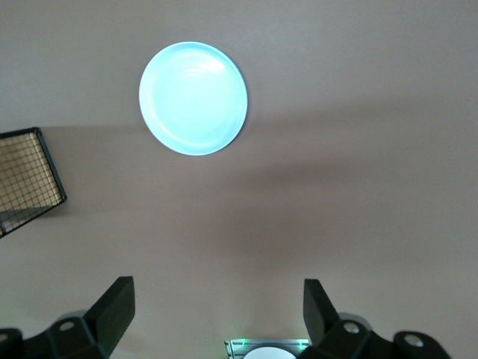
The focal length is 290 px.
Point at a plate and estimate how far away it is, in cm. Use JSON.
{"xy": [193, 93], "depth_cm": 49.6}
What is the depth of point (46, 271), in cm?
69.3
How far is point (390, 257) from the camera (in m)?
0.56
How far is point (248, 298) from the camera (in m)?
0.64
